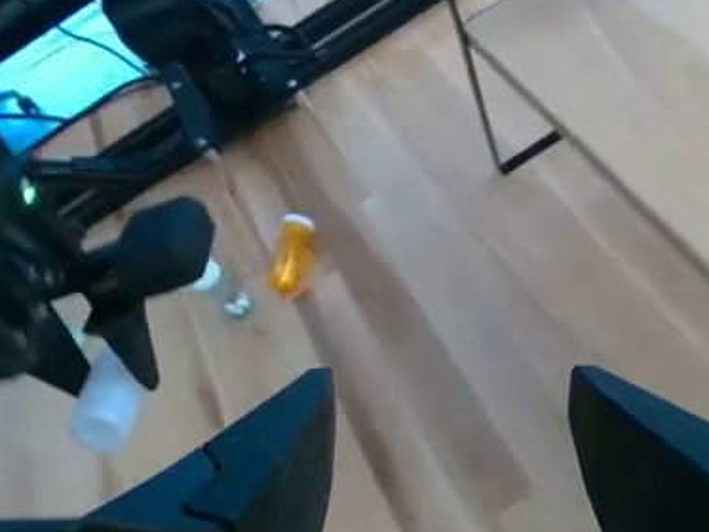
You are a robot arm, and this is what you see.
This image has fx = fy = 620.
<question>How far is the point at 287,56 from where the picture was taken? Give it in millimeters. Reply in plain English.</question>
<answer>Its depth is about 626 mm.</answer>
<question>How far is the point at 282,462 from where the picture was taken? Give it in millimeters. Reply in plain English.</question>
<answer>Its depth is about 72 mm.</answer>
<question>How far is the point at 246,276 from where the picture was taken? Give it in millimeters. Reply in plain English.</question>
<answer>Its depth is about 543 mm.</answer>
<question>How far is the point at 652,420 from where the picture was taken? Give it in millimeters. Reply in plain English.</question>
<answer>Its depth is about 78 mm.</answer>
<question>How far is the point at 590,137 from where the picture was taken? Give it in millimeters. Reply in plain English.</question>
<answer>Its depth is about 305 mm.</answer>
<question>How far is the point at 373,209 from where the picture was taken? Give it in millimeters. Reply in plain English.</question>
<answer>Its depth is about 526 mm.</answer>
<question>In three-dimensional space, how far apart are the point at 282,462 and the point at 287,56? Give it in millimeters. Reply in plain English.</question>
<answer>I get 603 mm.</answer>
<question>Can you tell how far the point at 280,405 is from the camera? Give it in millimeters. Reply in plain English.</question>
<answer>I'd estimate 88 mm.</answer>
